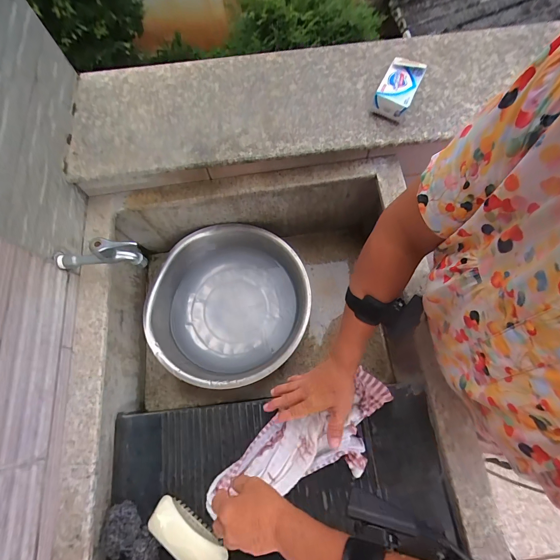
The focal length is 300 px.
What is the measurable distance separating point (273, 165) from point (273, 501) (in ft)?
1.686

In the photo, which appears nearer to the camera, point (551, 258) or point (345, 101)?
point (551, 258)

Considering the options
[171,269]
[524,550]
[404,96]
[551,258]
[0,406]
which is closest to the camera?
[551,258]

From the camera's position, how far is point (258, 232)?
685mm

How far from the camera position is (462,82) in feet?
1.828

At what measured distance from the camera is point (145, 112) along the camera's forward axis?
0.568 meters

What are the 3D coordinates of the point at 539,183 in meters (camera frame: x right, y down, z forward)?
(0.176, -0.065, 0.204)

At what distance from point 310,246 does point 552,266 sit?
57.2cm

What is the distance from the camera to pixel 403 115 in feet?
1.751

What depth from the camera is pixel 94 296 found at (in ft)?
1.705

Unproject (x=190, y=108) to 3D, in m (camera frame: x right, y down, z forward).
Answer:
(-0.167, -0.320, 0.574)

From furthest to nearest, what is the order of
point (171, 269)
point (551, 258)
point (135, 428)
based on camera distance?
1. point (171, 269)
2. point (135, 428)
3. point (551, 258)

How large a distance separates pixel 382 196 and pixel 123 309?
56.1cm

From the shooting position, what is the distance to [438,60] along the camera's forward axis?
0.573 m

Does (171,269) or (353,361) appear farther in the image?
(171,269)

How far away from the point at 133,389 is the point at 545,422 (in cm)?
65.8

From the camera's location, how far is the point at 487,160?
0.780ft

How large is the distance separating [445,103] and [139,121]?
554mm

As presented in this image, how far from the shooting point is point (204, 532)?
1.492 ft

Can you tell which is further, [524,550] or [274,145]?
[524,550]

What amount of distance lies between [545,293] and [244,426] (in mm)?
461

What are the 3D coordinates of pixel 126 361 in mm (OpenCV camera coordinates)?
(-312, 166, 621)

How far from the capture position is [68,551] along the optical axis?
0.413 metres
